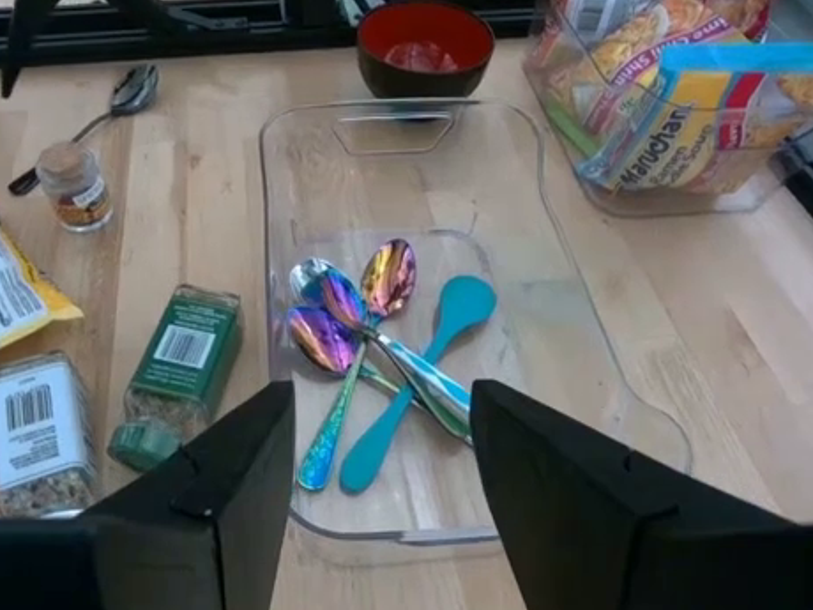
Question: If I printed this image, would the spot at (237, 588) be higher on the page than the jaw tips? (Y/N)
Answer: N

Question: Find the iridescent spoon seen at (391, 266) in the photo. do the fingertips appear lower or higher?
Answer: lower

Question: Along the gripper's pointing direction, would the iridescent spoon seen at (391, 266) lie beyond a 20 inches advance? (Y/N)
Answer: N

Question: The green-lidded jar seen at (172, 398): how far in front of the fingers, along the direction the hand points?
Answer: approximately 17.1 centimetres

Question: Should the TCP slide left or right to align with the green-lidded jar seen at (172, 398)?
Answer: left

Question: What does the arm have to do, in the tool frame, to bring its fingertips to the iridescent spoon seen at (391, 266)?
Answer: 3.2 centimetres to the right, 5.5 centimetres down, 27.1 centimetres forward

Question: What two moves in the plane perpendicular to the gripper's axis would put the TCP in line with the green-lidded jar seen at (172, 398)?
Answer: 9.3 centimetres to the left, 9.8 centimetres down

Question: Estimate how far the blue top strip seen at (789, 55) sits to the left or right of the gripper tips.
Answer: 26.4 centimetres to the right

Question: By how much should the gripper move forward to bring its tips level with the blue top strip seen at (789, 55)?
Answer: approximately 27.3 centimetres

